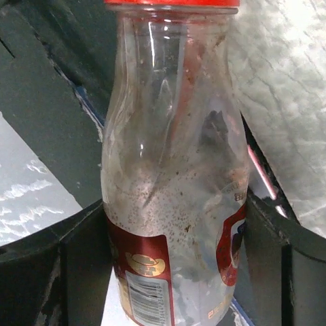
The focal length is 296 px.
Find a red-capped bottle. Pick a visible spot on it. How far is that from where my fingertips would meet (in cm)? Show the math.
Where the fingertips would meet: pixel (183, 198), depth ≈ 14.9 cm
Red-capped bottle: pixel (172, 129), depth ≈ 9.5 cm
Ahead = object depth − fingertip depth = 9.5 − 14.9 = -5.4 cm
Right of the fingertips ≈ -0.1 cm
Down from the fingertips ≈ -2.9 cm
Total distance = √(ahead² + right² + down²) = √((-5.4)² + (-0.1)² + (-2.9)²) = 6.1 cm
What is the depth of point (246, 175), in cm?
11.8
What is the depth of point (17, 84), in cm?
14.9
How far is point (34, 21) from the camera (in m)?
0.129
